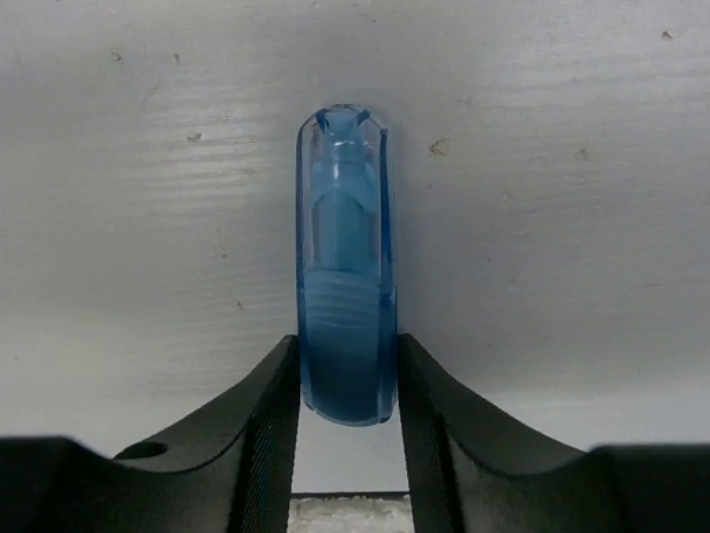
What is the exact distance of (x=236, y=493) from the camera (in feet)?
0.203

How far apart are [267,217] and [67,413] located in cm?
10.2

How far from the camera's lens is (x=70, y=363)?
16.4 centimetres

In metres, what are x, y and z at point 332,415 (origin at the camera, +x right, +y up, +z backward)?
(-0.006, -0.039, -0.140)

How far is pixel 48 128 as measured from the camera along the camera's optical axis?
0.428ft

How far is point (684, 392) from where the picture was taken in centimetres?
14.8

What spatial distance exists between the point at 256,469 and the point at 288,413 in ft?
0.104

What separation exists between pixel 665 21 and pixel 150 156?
117mm

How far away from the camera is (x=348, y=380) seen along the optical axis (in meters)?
0.135

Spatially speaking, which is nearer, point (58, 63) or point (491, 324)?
point (58, 63)

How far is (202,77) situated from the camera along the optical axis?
12.1 centimetres

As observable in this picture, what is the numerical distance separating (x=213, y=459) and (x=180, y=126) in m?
0.085

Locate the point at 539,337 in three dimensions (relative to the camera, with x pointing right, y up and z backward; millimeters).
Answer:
(49, -19, -144)

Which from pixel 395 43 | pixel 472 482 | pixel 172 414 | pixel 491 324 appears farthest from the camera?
pixel 172 414

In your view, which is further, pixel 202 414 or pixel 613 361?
pixel 613 361

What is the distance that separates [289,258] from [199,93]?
4.5cm

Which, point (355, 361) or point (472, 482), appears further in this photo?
point (355, 361)

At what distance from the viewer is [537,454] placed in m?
0.072

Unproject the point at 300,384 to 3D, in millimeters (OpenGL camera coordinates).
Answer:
(-14, -30, -136)

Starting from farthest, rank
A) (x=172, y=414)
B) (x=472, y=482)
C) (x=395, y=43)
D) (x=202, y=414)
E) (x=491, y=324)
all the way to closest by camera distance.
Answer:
(x=172, y=414) > (x=491, y=324) > (x=395, y=43) > (x=202, y=414) > (x=472, y=482)

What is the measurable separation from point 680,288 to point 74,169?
15.5 centimetres

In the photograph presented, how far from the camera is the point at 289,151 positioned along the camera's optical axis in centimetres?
12.7

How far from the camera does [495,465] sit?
0.214ft
